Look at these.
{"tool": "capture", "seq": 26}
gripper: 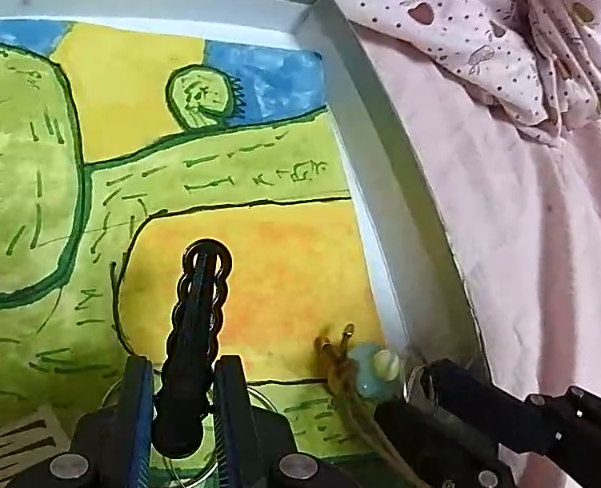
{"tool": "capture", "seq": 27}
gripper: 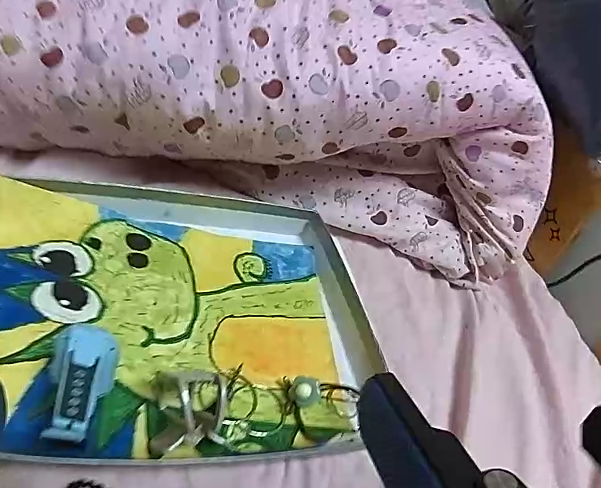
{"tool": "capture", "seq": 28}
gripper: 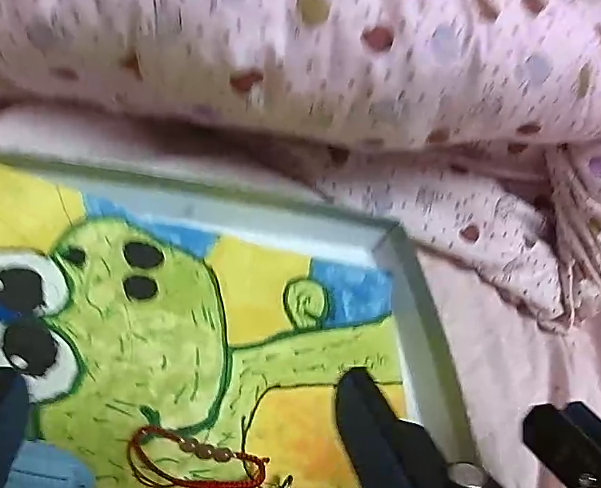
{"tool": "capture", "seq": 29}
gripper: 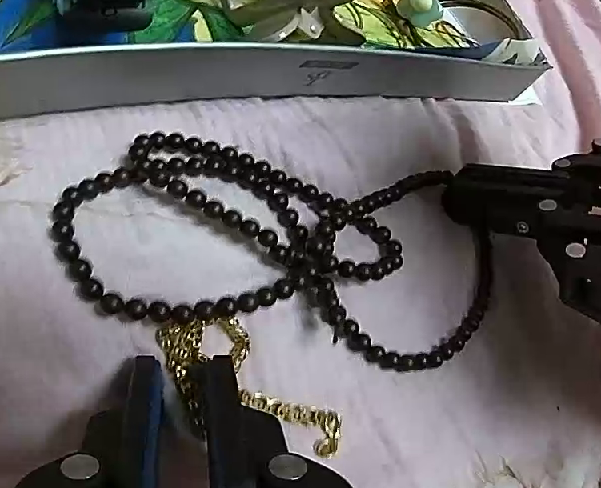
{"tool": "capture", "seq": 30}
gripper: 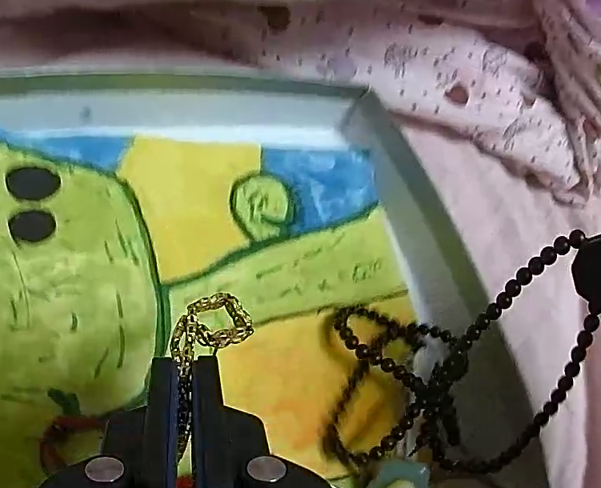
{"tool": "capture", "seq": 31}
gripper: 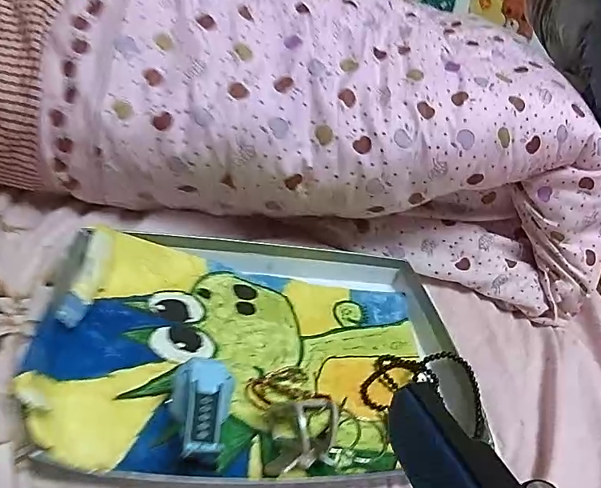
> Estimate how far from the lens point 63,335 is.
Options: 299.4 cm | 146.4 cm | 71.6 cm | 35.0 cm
35.0 cm
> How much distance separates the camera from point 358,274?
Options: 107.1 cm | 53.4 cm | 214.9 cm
53.4 cm
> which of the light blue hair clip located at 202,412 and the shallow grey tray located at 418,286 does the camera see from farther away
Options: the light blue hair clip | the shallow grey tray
the shallow grey tray
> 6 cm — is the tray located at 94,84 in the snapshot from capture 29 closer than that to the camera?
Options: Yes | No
No
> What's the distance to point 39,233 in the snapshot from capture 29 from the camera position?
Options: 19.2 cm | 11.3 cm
11.3 cm
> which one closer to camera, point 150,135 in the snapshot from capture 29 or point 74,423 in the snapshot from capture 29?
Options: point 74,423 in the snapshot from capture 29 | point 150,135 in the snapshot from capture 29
point 74,423 in the snapshot from capture 29
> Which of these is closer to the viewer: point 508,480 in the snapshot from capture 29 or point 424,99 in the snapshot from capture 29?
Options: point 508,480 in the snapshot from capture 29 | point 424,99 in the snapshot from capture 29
point 508,480 in the snapshot from capture 29
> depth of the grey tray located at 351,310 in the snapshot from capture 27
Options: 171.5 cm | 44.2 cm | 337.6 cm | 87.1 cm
44.2 cm
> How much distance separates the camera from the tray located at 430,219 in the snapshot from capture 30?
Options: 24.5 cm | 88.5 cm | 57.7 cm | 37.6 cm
24.5 cm
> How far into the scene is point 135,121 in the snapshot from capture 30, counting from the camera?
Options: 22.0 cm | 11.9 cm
22.0 cm
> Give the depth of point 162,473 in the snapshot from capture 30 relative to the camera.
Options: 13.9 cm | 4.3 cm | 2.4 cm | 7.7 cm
7.7 cm
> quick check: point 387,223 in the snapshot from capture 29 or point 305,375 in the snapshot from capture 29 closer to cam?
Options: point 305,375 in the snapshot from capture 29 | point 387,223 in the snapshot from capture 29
point 305,375 in the snapshot from capture 29
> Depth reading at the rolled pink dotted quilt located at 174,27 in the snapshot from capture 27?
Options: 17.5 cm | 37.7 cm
37.7 cm
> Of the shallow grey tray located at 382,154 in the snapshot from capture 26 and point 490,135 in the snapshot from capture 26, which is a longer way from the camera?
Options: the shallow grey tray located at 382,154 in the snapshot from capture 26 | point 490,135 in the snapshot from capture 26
point 490,135 in the snapshot from capture 26
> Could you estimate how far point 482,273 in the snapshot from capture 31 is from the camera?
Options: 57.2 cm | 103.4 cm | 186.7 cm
57.2 cm
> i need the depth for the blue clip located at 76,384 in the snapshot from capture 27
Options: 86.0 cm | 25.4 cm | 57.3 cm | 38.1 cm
25.4 cm
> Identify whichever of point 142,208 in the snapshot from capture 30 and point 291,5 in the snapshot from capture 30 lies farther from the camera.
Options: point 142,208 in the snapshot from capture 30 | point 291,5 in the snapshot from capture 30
point 291,5 in the snapshot from capture 30
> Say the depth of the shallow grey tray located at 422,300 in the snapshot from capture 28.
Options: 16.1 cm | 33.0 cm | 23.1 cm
33.0 cm
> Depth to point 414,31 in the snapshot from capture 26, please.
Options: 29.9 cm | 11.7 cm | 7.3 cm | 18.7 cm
29.9 cm
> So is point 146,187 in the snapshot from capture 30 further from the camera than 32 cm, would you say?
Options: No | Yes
No
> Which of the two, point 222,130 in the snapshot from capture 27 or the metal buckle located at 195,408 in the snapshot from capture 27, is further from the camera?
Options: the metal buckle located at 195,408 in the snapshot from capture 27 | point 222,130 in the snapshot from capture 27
point 222,130 in the snapshot from capture 27
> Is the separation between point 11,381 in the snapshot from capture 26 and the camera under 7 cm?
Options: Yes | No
No
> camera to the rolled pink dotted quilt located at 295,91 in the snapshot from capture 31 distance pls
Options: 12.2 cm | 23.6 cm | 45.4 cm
45.4 cm
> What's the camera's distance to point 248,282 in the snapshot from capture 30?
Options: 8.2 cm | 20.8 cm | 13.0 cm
20.8 cm
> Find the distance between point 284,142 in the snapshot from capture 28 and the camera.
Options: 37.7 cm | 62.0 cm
37.7 cm
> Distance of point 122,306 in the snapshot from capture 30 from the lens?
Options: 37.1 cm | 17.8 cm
17.8 cm
